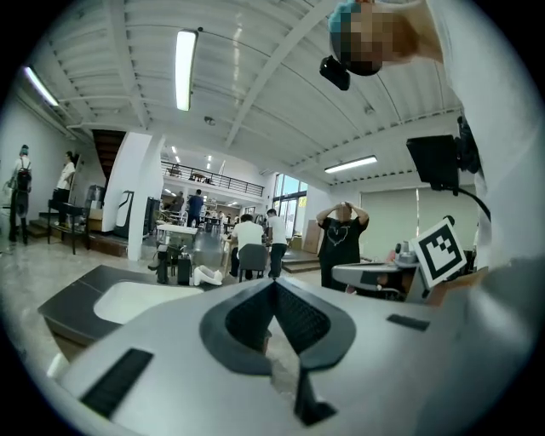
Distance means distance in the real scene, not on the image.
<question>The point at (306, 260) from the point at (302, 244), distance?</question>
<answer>1.43 m</answer>
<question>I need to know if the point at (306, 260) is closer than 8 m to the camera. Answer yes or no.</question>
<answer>Yes</answer>
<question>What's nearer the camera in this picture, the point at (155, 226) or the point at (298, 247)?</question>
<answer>The point at (155, 226)</answer>
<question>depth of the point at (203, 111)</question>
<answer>1.68 m</answer>
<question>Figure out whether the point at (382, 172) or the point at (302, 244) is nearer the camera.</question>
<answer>The point at (382, 172)</answer>
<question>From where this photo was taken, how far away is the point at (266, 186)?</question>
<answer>5.40 m</answer>
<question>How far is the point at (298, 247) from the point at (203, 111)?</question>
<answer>4.89 m</answer>
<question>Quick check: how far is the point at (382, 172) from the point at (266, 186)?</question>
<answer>4.19 m</answer>
